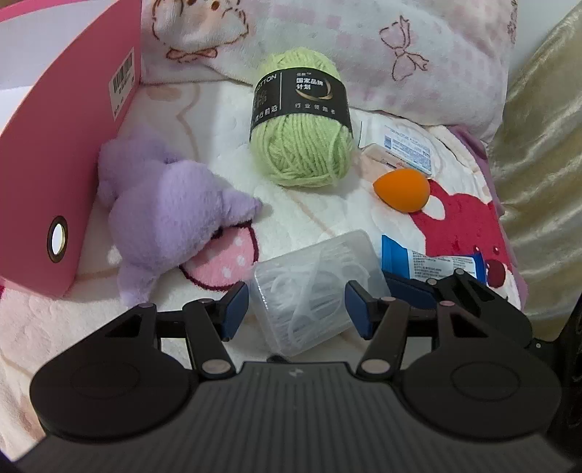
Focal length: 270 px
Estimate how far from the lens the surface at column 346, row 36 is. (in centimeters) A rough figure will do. 22cm
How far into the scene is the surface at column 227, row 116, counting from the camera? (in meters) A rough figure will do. 0.22m
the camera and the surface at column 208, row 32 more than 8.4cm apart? Yes
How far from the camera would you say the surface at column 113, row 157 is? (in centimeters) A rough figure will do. 14cm
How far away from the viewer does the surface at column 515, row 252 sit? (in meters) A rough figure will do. 0.48m
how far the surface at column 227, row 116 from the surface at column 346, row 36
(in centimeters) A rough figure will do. 14cm
